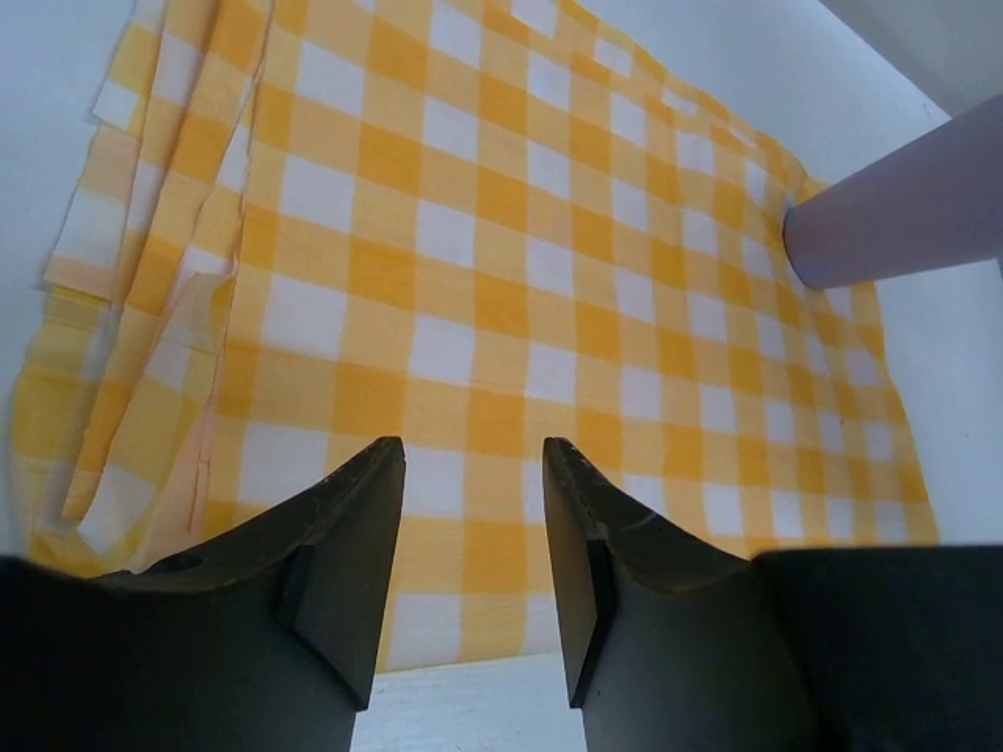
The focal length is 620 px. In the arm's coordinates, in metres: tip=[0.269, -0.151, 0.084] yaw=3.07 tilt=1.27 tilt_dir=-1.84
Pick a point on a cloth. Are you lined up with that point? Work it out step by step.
Cloth: pixel (496, 238)
Spot straight below the gripper: (379, 490)
Error right in the image: about 0.042 m
Error up in the image: about 0.107 m
Image right, in the arm's axes = (cos(yaw), sin(yaw)) = (cos(3.07), sin(3.07)) = (-0.997, 0.072)
Image up, in the arm's axes = (-sin(yaw), cos(yaw)) = (-0.072, -0.997)
Move = error right * image right + error up * image up = 0.042 * (-0.997, 0.072) + 0.107 * (-0.072, -0.997) = (-0.050, -0.104) m
Target = tip + move = (0.269, -0.151) + (-0.050, -0.104) = (0.219, -0.255) m
Length of the move = sqrt((-0.050)^2 + (-0.104)^2) = 0.115 m
Lined up (within 0.02 m)? 0.115 >= 0.02, so no
